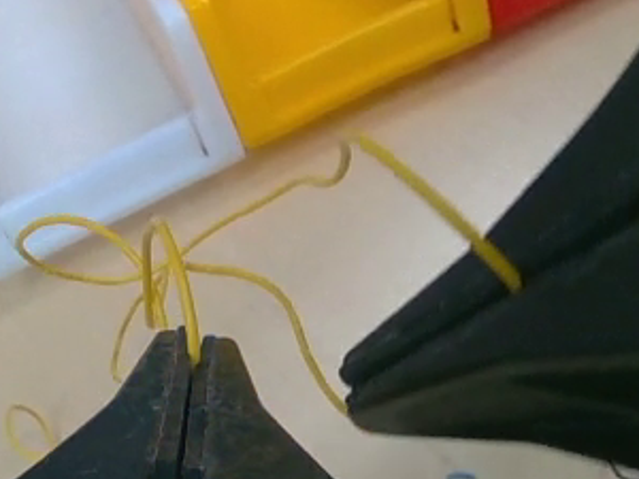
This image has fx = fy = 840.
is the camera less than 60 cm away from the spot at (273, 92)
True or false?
True.
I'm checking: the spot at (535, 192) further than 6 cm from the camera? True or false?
True.
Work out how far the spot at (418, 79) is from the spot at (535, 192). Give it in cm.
~30.0 cm.
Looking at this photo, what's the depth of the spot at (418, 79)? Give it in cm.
~40.0 cm.
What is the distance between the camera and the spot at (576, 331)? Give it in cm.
~9.7 cm.
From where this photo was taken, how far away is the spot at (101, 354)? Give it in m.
~0.356 m.
